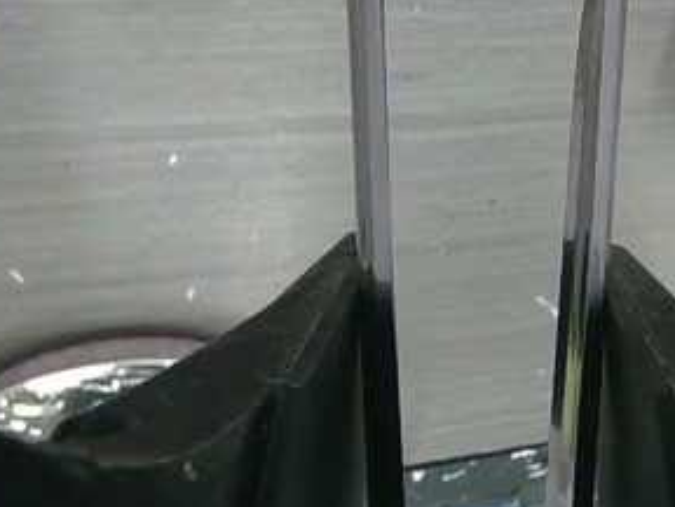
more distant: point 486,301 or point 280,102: point 486,301
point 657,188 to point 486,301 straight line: 8.5 centimeters
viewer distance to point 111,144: 28.7 centimeters
